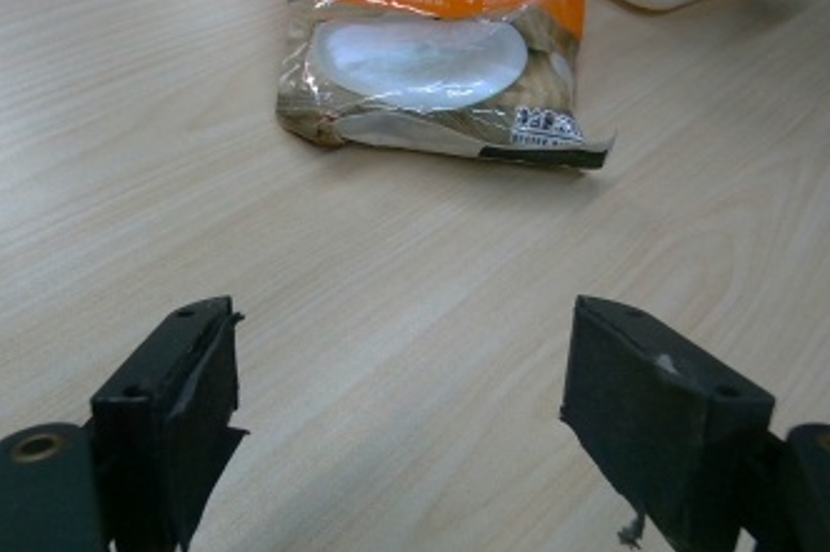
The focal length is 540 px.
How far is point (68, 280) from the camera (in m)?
0.175
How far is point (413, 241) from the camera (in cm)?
20.1
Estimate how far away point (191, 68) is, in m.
0.251
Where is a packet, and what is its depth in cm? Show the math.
Location: (423, 73)
Edge pixels: (281, 81), (573, 81)
Apparent size = 573 - 281 = 292 px
Physical size ≈ 12.5 cm
Depth = focal length * physical size / apparent size = 540 * 12.5 / 292 = 23.1 cm
